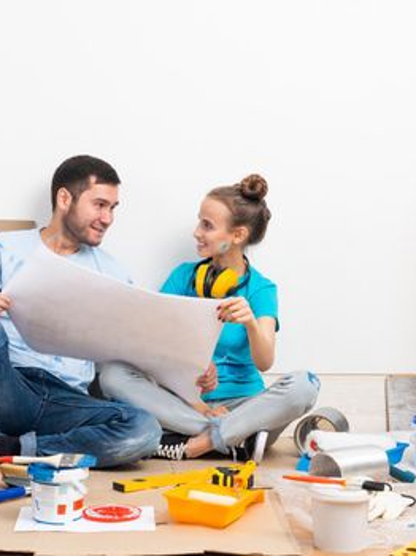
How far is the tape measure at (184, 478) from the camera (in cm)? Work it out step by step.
Opposite edges: (113, 489), (256, 469)
Physical span: about 24.5 cm
Apparent span = sqrt((256 - 113)^2 + (489 - 469)^2) = 144 px
Focal length: about 960 px
Depth = focal length * physical span / apparent span = 960 * 24.5 / 144 = 163.3 cm
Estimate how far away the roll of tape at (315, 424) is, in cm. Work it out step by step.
Opposite edges: (293, 440), (345, 416)
Physical span: about 13.1 cm
Apparent span = sqrt((345 - 293)^2 + (440 - 416)^2) = 57 px
Depth = focal length * physical span / apparent span = 960 * 13.1 / 57 = 220.6 cm
